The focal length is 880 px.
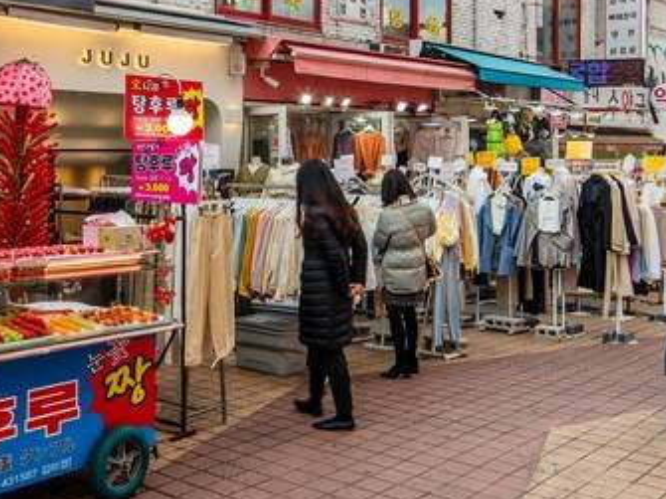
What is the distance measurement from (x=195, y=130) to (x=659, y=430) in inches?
161

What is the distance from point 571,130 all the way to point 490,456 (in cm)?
1350

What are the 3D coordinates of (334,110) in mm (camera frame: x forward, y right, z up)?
(13866, 18, 2251)

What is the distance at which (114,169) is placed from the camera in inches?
425

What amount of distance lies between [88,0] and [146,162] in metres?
1.78

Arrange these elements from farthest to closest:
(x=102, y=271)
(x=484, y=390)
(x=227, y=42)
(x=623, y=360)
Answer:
(x=227, y=42) > (x=623, y=360) > (x=484, y=390) > (x=102, y=271)

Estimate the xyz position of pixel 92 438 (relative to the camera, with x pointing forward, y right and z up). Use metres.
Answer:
(5.17, -1.39, -1.06)

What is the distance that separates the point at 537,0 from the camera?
60.8ft

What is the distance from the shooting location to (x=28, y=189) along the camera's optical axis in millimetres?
8025

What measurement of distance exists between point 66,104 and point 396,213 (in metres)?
4.56

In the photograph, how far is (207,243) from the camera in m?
6.71

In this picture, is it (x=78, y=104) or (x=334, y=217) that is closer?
(x=334, y=217)

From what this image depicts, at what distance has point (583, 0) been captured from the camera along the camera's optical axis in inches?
798

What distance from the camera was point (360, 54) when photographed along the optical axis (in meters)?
12.6

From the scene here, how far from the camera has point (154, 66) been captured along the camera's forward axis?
1081 cm

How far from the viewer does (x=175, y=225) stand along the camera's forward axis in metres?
6.32

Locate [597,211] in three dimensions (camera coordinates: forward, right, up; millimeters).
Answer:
(10287, 2998, 480)

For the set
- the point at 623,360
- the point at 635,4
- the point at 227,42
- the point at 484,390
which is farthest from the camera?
the point at 635,4

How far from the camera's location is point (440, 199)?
9.41 meters

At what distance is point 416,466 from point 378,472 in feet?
0.92

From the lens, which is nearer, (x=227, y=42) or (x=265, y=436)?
(x=265, y=436)

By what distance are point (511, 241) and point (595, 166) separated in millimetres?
1754

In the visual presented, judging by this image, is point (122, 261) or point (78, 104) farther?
point (78, 104)
